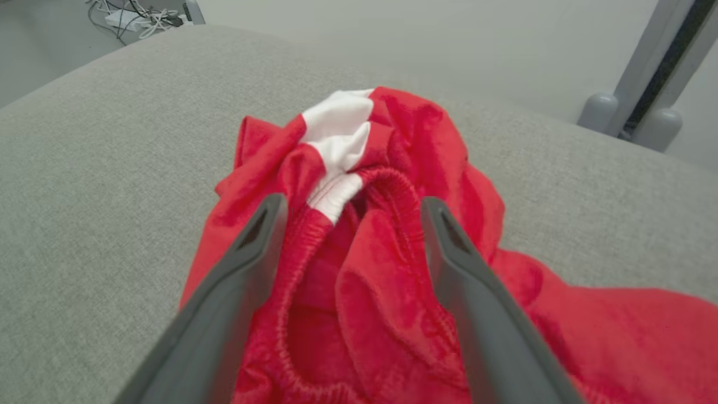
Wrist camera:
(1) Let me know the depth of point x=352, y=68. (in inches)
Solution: 13.8 in or so.
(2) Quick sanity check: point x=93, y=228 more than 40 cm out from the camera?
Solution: no
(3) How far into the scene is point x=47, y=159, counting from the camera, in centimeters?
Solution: It's about 26.0 cm away.
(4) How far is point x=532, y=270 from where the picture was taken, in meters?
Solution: I'd say 0.154 m.
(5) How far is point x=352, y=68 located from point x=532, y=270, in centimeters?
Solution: About 27.3 cm.
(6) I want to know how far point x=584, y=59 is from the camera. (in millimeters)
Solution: 454 mm from the camera.
